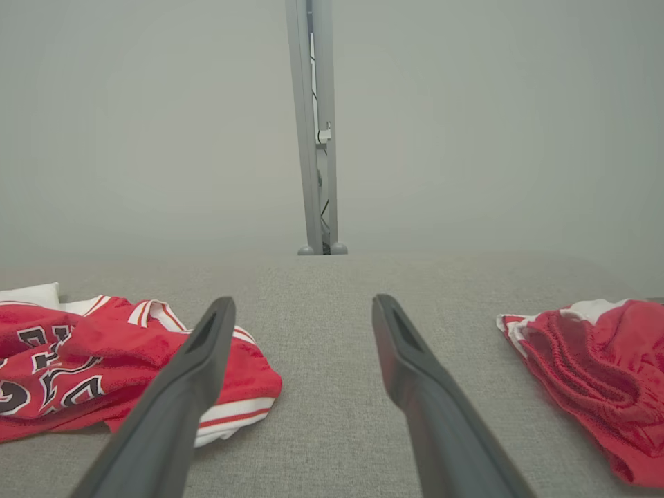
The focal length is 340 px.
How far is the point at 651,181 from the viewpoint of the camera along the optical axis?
72.2cm

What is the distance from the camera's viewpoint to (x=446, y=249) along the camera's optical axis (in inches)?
31.29

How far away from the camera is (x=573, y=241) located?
2.590ft

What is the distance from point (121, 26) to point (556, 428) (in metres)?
0.831

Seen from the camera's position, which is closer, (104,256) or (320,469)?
(320,469)

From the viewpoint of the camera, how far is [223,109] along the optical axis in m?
0.669

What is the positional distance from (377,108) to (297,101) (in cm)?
15.2

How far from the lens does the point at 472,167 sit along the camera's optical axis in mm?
721

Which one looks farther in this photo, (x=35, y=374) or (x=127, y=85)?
(x=127, y=85)

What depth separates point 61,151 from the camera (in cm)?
68.4

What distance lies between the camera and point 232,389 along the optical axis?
22.4 centimetres

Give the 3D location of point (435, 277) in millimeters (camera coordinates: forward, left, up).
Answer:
(425, -124, -35)

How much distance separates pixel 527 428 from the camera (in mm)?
238

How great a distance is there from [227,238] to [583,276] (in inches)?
25.76

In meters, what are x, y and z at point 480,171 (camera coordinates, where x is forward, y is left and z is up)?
(0.724, -0.293, 0.152)

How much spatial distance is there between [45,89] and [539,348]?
0.900 m

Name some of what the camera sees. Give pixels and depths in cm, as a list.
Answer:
- upright post (301, 138): 69.9 cm

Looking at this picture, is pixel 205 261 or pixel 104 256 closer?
pixel 205 261
